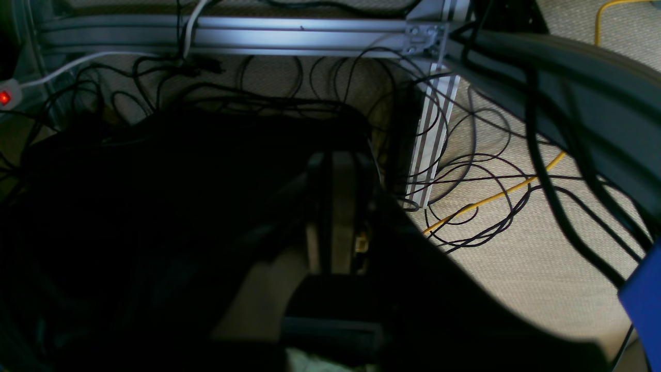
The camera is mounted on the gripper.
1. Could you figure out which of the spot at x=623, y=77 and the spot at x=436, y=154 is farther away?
The spot at x=436, y=154 is further.
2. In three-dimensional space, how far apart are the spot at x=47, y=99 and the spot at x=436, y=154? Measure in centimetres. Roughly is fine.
I'd say 78 cm.
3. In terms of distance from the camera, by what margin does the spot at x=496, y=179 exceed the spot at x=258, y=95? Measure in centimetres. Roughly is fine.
Around 10 cm deeper.
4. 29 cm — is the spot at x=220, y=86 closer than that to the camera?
No
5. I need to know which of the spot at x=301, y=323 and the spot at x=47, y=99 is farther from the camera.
The spot at x=47, y=99.
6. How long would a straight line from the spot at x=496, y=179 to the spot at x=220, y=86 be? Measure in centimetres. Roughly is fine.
They're about 69 cm apart.
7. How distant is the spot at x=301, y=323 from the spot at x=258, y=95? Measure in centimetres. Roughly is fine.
They're about 51 cm apart.
